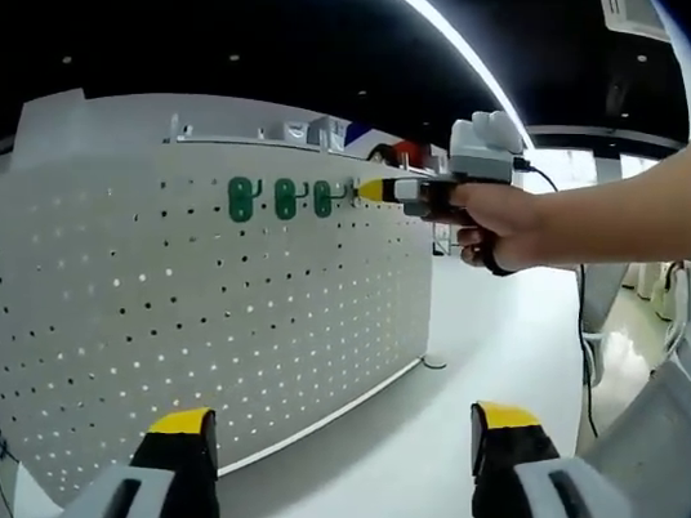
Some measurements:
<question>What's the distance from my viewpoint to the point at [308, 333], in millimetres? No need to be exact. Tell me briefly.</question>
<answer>322 mm.</answer>
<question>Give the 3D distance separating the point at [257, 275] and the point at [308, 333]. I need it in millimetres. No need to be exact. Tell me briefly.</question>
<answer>I'd say 102 mm.</answer>
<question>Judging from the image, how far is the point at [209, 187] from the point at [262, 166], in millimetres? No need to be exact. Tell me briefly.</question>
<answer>Close to 61 mm.</answer>
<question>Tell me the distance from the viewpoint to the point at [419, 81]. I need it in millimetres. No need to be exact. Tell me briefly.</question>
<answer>Roughly 2869 mm from the viewpoint.</answer>
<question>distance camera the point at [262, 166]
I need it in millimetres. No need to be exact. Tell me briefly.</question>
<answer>It's about 262 mm away.</answer>
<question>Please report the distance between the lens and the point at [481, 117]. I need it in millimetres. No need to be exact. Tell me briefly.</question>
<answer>Close to 210 mm.</answer>
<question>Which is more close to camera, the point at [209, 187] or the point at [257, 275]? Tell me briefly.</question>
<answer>The closer one is the point at [209, 187].</answer>
